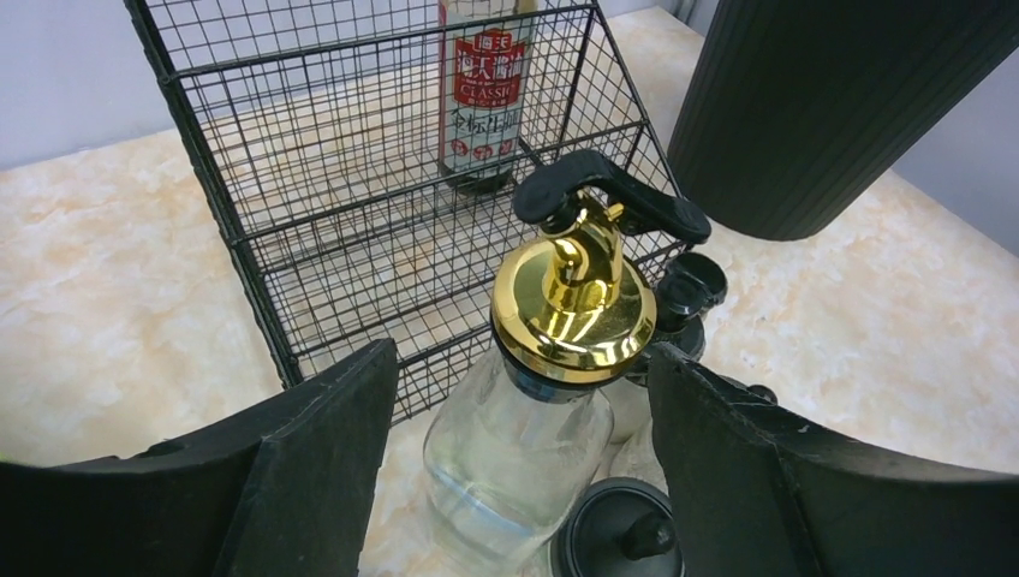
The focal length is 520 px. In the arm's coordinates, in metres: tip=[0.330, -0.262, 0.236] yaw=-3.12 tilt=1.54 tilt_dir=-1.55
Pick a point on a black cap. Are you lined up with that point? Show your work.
Black cap: at (613, 541)
Where the gripper would land if lowered vertically: (518, 355)
Error right in the image ≈ 0.055 m
Error up in the image ≈ -0.023 m
Image right, in the arm's axes = (cos(yaw), sin(yaw)) = (cos(-3.12), sin(-3.12)) = (-1.000, -0.022)
Image up, in the arm's axes = (-sin(yaw), cos(yaw)) = (0.022, -1.000)
Move = error right * image right + error up * image up = 0.055 * (-1.000, -0.022) + (-0.023) * (0.022, -1.000) = (-0.056, 0.022) m
New position = tip + move = (0.330, -0.262) + (-0.056, 0.022) = (0.274, -0.240) m
Length of the move = sqrt((-0.056)^2 + 0.022^2) = 0.060 m
Lined up (within 0.02 m)? 0.060 >= 0.02, so no
